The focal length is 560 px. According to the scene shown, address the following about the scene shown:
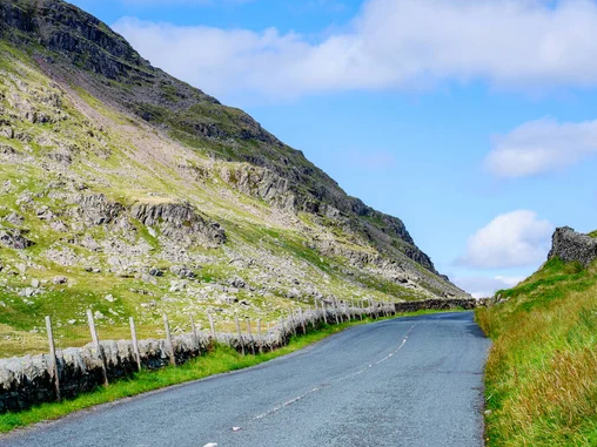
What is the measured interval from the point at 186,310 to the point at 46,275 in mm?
16680

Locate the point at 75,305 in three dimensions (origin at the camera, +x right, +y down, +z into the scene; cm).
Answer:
(-2204, 814, 5446)

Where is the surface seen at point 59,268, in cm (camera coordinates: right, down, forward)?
(-2833, 529, 6517)

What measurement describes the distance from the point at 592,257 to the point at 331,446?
98.9 feet

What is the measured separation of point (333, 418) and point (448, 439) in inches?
121

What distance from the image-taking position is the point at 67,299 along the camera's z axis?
5539 centimetres

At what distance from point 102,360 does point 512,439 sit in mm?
15602

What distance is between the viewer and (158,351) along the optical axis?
83.5 feet

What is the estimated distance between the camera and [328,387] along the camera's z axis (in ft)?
62.3

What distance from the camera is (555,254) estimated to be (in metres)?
49.5

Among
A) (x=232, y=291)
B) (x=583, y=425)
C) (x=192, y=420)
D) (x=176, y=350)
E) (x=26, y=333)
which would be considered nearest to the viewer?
(x=583, y=425)

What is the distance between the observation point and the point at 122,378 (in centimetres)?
2201

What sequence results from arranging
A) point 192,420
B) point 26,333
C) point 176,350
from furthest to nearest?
point 26,333
point 176,350
point 192,420

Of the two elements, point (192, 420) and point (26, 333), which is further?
point (26, 333)

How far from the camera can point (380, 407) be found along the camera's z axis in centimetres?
1513

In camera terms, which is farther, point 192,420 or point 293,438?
point 192,420

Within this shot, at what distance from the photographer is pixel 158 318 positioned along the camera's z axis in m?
55.1

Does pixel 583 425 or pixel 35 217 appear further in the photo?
pixel 35 217

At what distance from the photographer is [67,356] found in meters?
19.0

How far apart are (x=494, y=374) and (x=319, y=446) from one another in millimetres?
9973

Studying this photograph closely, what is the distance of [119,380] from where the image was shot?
21637 millimetres

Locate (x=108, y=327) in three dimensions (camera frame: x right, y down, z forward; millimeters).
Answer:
(-17446, 9614, 50677)

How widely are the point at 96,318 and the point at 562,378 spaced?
1947 inches
